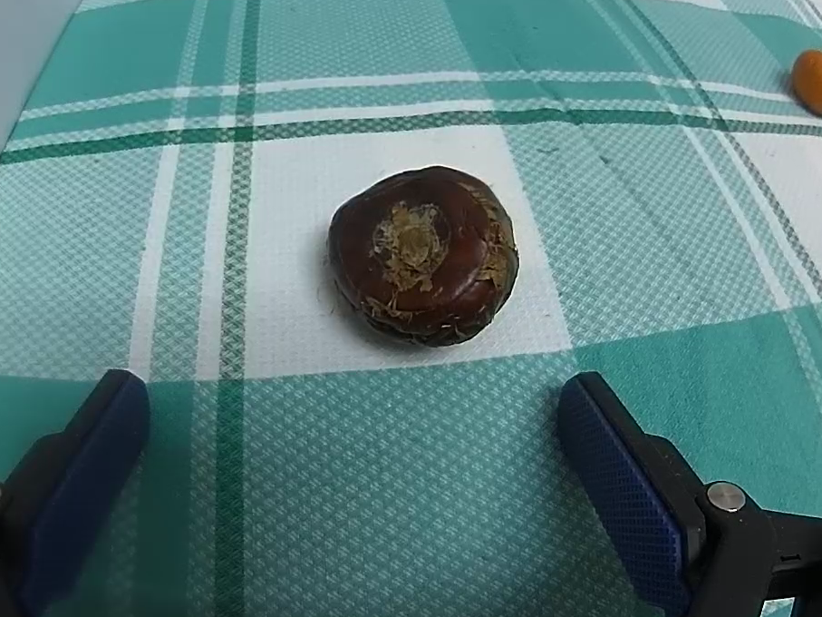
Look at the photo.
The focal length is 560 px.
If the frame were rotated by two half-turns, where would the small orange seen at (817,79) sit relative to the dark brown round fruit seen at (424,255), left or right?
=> Right.
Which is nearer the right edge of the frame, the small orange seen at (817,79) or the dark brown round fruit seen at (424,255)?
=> The small orange.
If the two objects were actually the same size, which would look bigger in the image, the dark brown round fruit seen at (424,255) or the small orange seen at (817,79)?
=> The dark brown round fruit.
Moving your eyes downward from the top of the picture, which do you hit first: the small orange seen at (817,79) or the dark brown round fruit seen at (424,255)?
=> The small orange.
